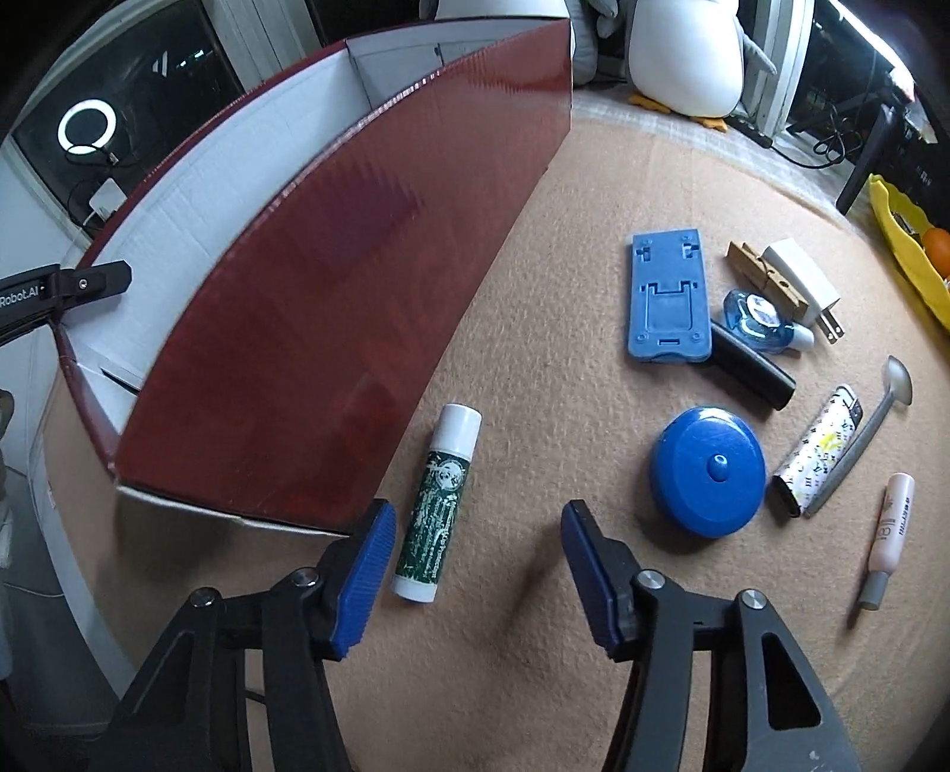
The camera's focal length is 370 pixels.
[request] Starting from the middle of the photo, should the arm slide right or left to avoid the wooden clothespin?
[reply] Left
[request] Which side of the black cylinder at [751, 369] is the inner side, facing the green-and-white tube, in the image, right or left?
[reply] Left
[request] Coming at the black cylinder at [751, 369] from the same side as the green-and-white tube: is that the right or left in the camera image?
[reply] Left
